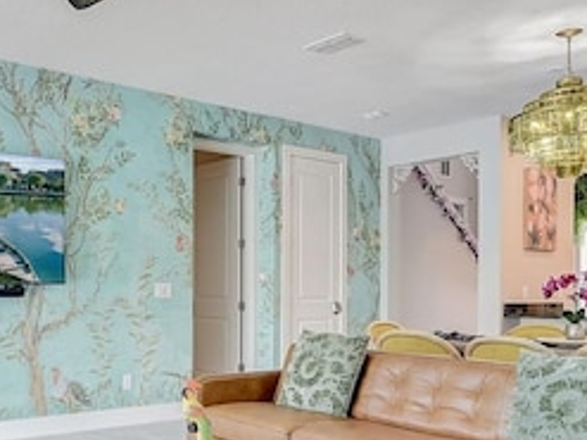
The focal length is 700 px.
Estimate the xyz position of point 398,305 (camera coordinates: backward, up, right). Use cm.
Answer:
(-798, -95, 107)

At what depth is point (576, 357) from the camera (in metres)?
2.98

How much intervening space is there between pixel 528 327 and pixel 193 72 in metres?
2.85

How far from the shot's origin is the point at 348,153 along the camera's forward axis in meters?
7.34

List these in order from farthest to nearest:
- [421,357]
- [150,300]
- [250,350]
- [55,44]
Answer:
[250,350]
[150,300]
[55,44]
[421,357]

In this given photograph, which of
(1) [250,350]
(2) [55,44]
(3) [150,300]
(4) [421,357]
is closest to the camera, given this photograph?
(4) [421,357]

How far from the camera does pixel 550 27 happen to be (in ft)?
14.9

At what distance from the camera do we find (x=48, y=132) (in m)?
4.79

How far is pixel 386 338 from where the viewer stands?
173 inches

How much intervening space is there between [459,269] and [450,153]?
80.7 inches

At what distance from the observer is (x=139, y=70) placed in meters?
4.97

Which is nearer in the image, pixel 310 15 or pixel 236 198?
pixel 310 15

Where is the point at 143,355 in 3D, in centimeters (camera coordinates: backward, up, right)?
(-529, -106, -117)

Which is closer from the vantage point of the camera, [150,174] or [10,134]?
[10,134]

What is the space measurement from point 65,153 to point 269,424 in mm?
2625

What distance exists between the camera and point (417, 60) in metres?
5.05

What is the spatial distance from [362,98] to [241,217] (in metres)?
1.46

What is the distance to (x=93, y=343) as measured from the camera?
495 centimetres

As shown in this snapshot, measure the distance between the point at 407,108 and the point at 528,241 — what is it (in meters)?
1.90

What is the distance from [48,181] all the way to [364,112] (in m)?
3.02

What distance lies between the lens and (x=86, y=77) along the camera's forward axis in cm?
504

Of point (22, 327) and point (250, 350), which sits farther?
point (250, 350)

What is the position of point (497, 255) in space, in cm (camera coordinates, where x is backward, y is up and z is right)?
(-671, -35, 172)
